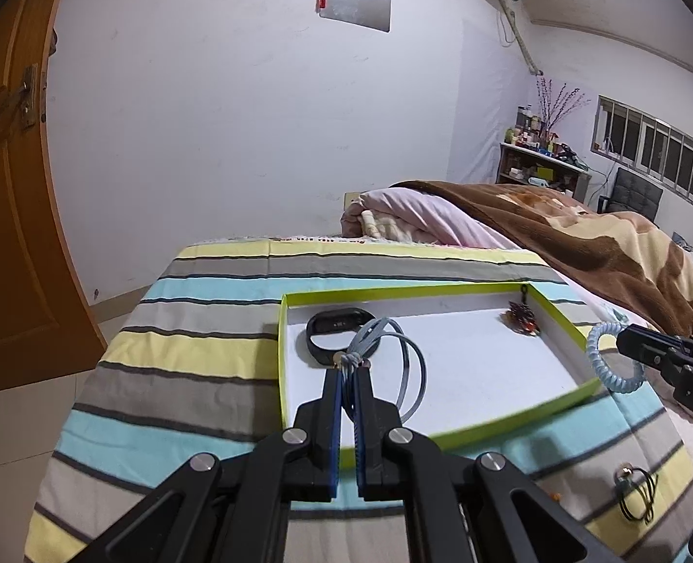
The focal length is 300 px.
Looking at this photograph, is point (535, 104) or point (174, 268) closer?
point (174, 268)

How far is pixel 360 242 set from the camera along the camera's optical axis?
0.434 metres

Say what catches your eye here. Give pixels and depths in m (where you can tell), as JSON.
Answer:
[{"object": "orange wooden door", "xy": [4, 198]}, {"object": "brown blanket", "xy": [593, 242], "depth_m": 0.565}, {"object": "cluttered shelf", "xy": [539, 158], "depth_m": 1.946}]

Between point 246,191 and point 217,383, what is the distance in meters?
1.104

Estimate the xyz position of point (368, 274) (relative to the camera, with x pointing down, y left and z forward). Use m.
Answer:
(-0.009, -0.026, 0.357)

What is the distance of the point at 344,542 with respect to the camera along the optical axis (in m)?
0.115

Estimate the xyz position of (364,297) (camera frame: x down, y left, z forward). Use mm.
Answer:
(15, -17, 275)

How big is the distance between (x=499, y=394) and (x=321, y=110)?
4.234 ft

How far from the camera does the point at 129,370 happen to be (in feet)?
0.646

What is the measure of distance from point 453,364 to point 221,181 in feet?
3.702

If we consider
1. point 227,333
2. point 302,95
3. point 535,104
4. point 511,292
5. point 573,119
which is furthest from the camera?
point 535,104

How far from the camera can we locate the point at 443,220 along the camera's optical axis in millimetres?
612

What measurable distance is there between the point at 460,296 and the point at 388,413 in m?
0.234

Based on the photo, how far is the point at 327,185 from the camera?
136.5 cm

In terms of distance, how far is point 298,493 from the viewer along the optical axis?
5.9 centimetres

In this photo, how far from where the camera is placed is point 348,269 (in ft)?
1.187

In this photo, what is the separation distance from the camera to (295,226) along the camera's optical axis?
1.371m

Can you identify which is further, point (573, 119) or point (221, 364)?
point (573, 119)
